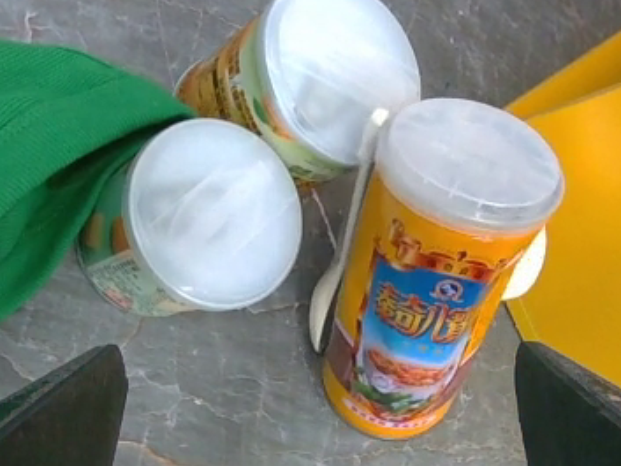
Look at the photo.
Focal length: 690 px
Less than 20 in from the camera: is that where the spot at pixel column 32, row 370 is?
Yes
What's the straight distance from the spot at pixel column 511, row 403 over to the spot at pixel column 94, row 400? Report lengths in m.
0.34
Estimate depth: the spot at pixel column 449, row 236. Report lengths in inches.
9
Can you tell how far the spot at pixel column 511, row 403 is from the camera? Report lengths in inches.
16
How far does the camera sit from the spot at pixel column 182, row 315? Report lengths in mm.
302
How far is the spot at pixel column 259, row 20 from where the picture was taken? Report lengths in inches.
10
